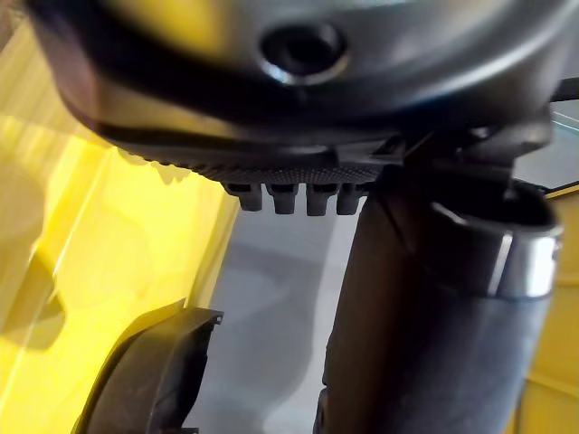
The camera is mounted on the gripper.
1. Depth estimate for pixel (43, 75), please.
113 millimeters
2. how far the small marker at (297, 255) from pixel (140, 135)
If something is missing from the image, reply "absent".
absent
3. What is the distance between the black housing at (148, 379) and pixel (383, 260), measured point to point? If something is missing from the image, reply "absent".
189 millimeters
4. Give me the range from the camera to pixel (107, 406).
170 millimeters
